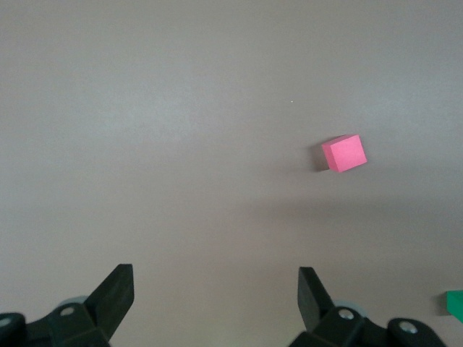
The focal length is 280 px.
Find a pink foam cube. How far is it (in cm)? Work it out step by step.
Pixel: (344, 153)
Opposite edges: (327, 159), (361, 147)
Apparent size = √((361 - 327)² + (159 - 147)²) = 36 px
Physical size ≈ 7.1 cm
Distance = focal length × physical size / apparent size = 280 × 7.1 / 36 = 55.2 cm
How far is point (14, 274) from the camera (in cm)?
68.1
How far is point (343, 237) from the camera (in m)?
0.643
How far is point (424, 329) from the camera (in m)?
0.095
